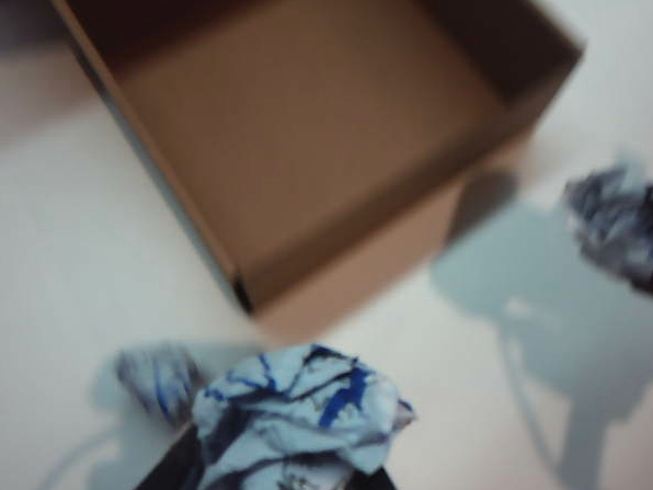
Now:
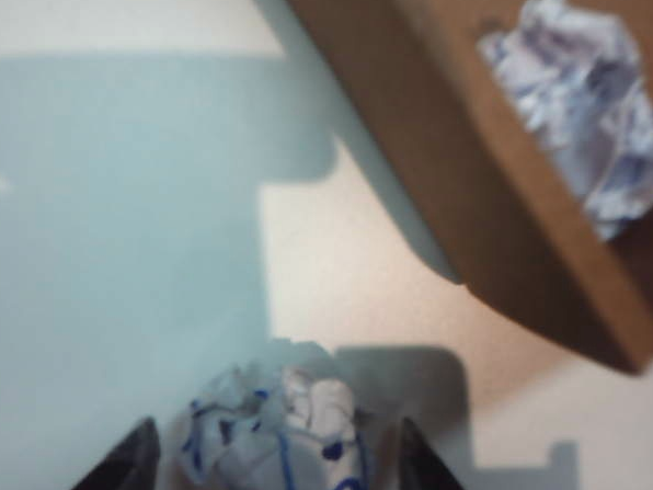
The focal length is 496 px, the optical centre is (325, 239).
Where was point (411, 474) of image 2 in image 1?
on the gripper
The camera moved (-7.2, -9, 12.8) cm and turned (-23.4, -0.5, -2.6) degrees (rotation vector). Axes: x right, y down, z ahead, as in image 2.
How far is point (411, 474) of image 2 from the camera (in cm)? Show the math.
Same point in image 1: it moves with the camera, so can't triangulate
Estimated depth ≈ 8.4 cm
